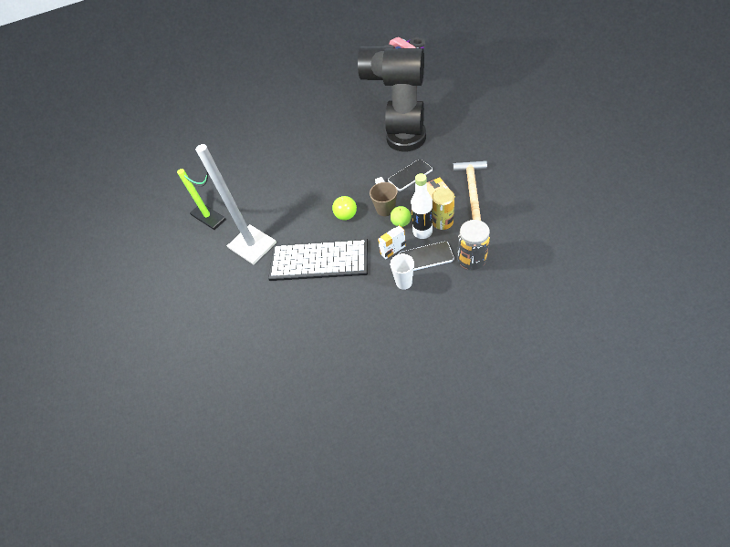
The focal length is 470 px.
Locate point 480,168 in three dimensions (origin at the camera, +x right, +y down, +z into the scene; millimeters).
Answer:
(385, -352, 1568)

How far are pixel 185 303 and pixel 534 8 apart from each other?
6.354ft

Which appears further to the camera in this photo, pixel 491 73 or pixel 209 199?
pixel 491 73

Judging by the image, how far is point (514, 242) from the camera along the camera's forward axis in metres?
1.398

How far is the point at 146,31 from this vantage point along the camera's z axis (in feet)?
7.936

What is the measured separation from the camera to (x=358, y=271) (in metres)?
1.393

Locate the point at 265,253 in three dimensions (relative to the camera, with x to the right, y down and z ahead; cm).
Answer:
(-31.7, -6.2, 148.9)

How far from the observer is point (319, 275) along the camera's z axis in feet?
4.601

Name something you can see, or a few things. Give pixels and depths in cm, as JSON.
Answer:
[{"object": "cup", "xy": [402, 266], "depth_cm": 134.1}, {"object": "keyboard", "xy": [319, 260], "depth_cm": 143.0}, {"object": "bottle", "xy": [422, 209], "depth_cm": 133.6}]

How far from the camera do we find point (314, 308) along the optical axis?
135.5 centimetres

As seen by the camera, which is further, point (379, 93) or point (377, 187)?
point (379, 93)

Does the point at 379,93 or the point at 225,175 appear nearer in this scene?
the point at 225,175

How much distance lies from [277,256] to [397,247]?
0.371 m

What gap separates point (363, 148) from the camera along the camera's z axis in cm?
171.5

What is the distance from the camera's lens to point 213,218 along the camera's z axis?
1588 mm

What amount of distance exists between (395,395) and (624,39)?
5.666ft

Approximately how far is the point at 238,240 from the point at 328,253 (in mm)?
312

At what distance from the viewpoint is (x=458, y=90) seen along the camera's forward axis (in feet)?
6.016
